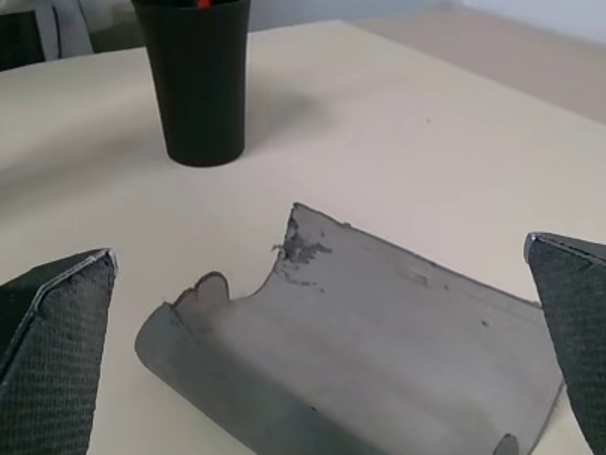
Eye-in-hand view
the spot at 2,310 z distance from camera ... 7.0 centimetres
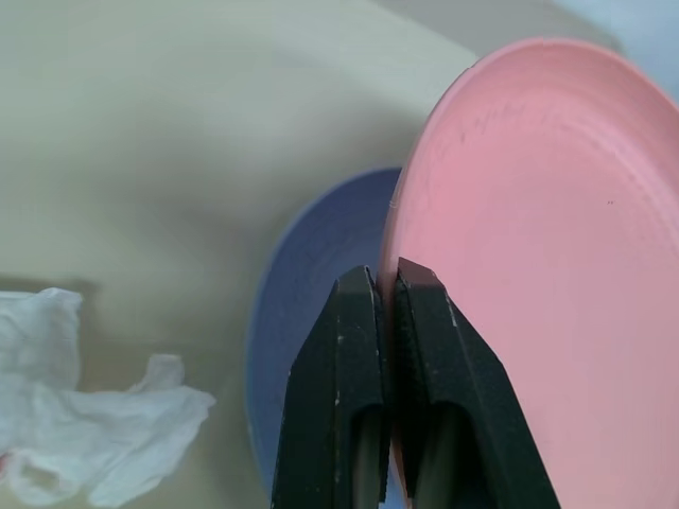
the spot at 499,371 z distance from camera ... 6.4 centimetres
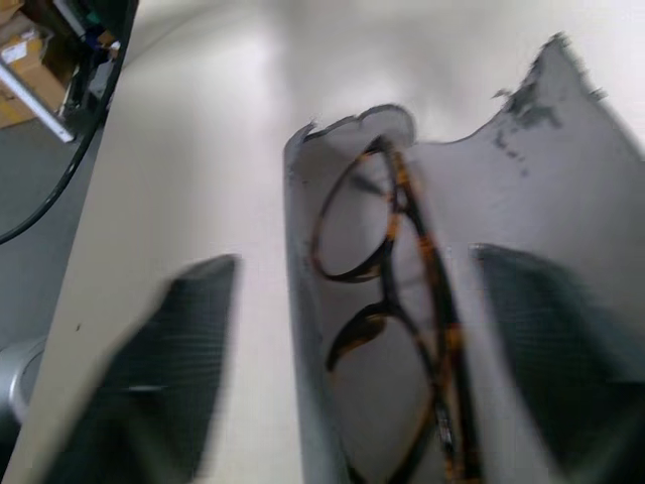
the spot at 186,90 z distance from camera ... 24.0 centimetres
